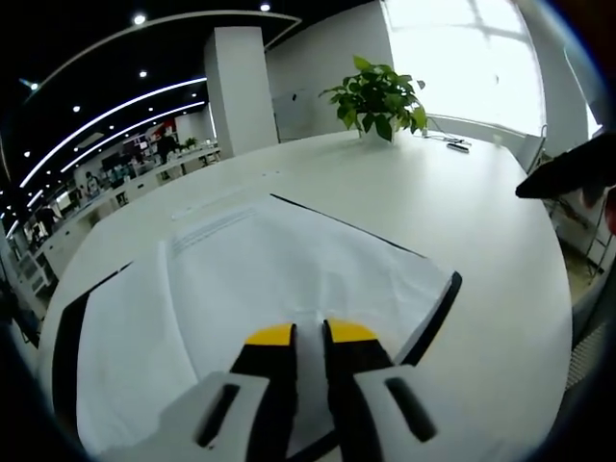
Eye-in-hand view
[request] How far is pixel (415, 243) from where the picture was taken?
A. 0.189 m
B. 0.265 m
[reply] A. 0.189 m
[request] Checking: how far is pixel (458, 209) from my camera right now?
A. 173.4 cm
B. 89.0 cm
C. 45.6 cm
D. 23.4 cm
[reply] D. 23.4 cm
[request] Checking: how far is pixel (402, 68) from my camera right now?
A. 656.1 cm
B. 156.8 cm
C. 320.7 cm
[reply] B. 156.8 cm
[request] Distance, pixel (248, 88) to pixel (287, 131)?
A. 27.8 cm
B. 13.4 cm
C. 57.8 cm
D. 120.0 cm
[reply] D. 120.0 cm
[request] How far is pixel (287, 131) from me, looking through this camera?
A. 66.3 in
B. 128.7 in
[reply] B. 128.7 in
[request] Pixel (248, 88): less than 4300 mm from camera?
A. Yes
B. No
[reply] A. Yes
